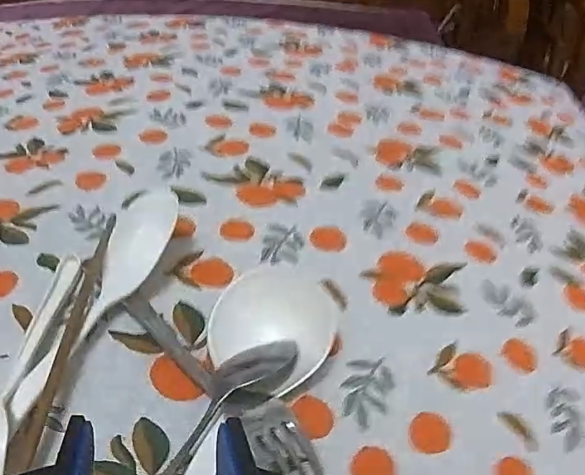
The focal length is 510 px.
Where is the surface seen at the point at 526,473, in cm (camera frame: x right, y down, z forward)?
(11.1, 9.6, 19.4)

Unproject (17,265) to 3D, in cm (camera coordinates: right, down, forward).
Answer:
(-15.0, 1.3, 25.2)

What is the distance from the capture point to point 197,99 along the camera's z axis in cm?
42.2

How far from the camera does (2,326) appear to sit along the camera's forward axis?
0.219m

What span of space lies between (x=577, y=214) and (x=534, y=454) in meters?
0.225

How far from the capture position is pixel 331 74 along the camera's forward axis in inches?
19.27

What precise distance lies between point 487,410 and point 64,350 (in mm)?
195

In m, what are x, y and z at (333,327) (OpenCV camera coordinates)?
(0.018, 0.038, 0.219)

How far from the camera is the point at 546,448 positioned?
0.205 metres

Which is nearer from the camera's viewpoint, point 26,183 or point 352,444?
point 352,444

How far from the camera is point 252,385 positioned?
0.205 m

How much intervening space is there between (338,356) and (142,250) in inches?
4.20

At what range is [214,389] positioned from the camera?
20.5cm

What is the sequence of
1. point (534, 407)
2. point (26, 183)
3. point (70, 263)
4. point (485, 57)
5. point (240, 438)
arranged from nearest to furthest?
1. point (240, 438)
2. point (534, 407)
3. point (70, 263)
4. point (26, 183)
5. point (485, 57)

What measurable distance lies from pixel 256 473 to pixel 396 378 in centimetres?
14.2

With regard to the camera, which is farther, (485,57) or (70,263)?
(485,57)

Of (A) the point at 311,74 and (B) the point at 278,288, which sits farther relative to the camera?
(A) the point at 311,74

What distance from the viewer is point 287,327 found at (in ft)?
0.720

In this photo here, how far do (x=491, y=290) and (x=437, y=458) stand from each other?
115 mm

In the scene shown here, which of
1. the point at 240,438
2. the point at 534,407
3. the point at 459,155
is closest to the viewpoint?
the point at 240,438

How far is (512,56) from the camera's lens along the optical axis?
649 mm

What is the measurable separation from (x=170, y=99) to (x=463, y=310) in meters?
0.291

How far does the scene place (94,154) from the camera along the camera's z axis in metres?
0.344
